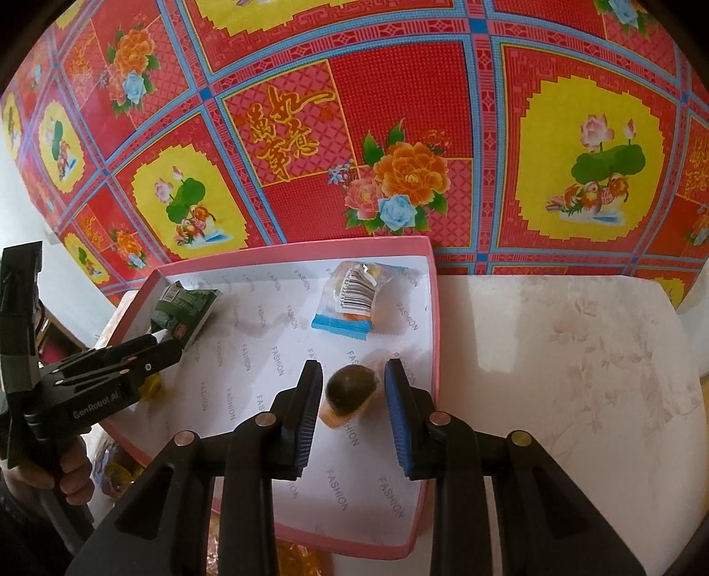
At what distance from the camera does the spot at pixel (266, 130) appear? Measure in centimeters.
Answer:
The camera is 12.9 cm from the spot at pixel (266, 130).
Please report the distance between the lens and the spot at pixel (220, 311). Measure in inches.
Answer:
8.3 in from the camera.
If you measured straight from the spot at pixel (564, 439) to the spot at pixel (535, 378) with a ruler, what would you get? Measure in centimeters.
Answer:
Approximately 4.0 cm.
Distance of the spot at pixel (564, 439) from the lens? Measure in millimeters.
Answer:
Somewhere near 93 mm.
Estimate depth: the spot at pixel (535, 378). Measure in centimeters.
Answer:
12.1 cm from the camera.
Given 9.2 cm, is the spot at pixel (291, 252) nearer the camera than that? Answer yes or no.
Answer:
No
